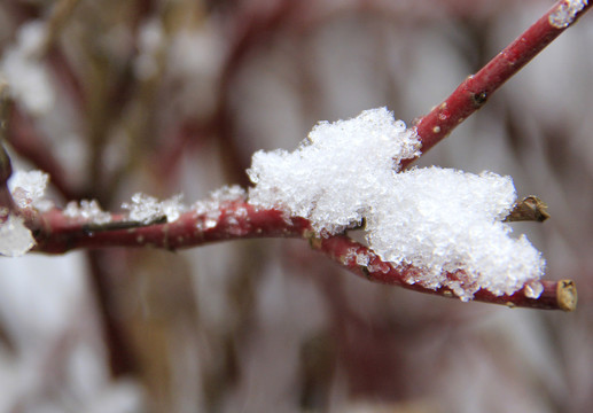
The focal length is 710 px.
Of the spot at (147, 204) and the branch node @ (528, 210), the more distant from the viewpoint is the spot at (147, 204).
From the viewpoint of this photo, the white snow crystal @ (402, 204) is 0.142m away.
The estimated depth of the red branch @ (249, 228) from the camera is 0.145m.
